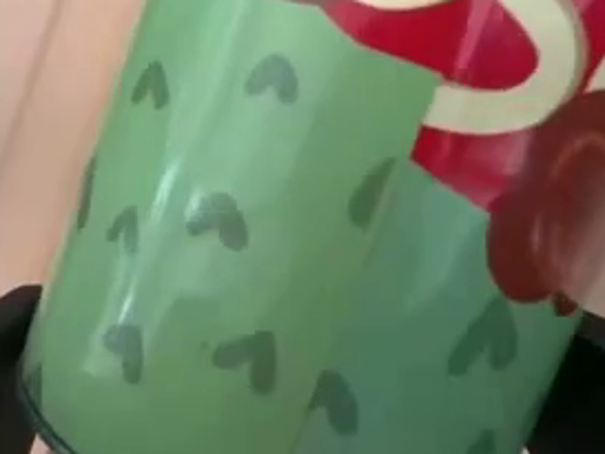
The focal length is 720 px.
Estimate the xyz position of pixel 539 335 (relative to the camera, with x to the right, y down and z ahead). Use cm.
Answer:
(2.4, 1.1, 7.7)

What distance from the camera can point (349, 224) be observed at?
0.220 ft

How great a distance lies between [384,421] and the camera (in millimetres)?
72

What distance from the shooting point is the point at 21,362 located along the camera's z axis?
8.5 centimetres

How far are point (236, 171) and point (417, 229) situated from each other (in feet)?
0.06

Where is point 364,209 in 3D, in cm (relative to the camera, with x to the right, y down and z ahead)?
(0.5, -0.2, 6.7)

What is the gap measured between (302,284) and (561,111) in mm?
28

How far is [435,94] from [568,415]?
1.97 inches

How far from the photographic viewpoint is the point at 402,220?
2.66 inches

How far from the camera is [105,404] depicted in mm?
72

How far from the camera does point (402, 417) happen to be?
0.07m

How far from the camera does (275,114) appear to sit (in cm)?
6.6

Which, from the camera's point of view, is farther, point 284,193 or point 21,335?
point 21,335

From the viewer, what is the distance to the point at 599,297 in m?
0.13

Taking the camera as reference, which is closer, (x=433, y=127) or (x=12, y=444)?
(x=433, y=127)

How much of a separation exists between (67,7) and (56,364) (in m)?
0.08

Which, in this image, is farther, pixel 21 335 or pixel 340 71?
pixel 21 335

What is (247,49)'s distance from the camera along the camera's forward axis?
0.217 feet

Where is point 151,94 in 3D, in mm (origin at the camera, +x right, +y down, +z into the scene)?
(-15, -14, 72)

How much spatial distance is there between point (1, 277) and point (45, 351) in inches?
2.75
